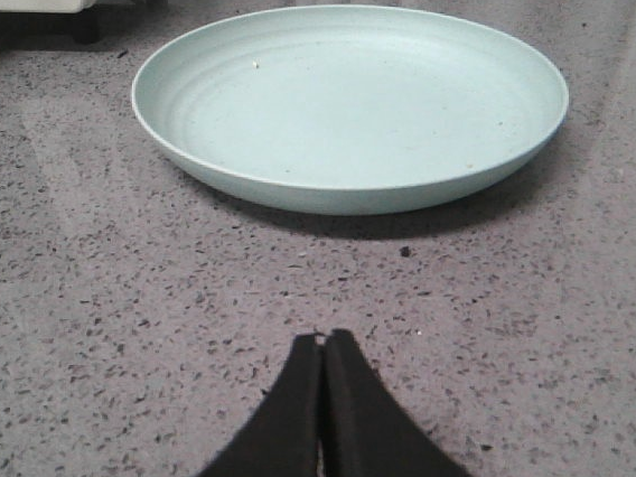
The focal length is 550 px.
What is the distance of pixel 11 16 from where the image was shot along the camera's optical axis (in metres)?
0.380

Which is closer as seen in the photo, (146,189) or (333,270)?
(333,270)

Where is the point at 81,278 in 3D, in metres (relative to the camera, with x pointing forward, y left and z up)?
(0.194, 0.082, -0.014)

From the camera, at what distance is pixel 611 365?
0.162 meters

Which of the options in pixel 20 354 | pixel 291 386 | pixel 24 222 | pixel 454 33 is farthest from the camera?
pixel 454 33

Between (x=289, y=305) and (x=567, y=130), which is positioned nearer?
(x=289, y=305)

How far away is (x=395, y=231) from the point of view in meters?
0.210

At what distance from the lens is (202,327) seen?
0.176 meters

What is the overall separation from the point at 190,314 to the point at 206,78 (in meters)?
0.165

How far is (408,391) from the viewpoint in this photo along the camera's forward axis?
0.156 metres

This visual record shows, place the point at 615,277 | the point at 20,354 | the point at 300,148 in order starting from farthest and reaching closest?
the point at 300,148 > the point at 615,277 > the point at 20,354

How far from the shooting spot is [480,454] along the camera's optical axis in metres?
0.142

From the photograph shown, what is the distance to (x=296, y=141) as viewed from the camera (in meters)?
0.258

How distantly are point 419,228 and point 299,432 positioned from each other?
14.4 cm

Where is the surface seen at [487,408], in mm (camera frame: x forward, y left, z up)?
(151, -46, -46)

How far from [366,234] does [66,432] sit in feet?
0.384

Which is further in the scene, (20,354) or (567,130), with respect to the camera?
(567,130)

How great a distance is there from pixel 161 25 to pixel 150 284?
0.268m

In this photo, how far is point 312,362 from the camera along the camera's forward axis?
9.8cm

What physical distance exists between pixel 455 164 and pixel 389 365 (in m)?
0.113

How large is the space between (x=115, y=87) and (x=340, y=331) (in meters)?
0.255

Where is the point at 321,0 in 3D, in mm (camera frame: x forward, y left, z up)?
(436, -3, 190)

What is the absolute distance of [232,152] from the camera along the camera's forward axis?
0.251 m
